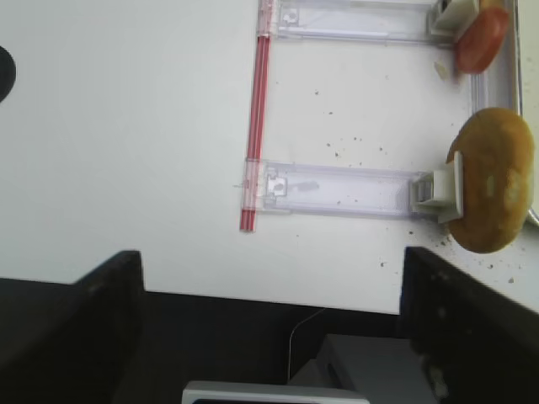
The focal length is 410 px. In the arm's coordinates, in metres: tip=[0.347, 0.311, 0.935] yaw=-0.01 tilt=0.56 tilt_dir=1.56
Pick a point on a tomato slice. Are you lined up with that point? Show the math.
Tomato slice: at (477, 46)
Spot straight below the gripper: (269, 268)
Gap right in the picture ≈ 0.139 m
Gap up in the picture ≈ 0.144 m
Picture right, in the arm's axes = (cos(yaw), sin(yaw)) = (cos(-0.01), sin(-0.01)) = (1.000, -0.010)
Picture up, in the arm's axes = (-sin(yaw), cos(yaw)) = (0.010, 1.000)
Move = gap right × picture right + gap up × picture up = 0.139 × (1.000, -0.010) + 0.144 × (0.010, 1.000) = (0.140, 0.143) m
Target = tip + move = (0.347, 0.311) + (0.140, 0.143) = (0.487, 0.454) m
Length of the move = √(0.140² + 0.143²) = 0.200 m
Lined up (within 0.02 m)? 0.200 ≥ 0.02, so no
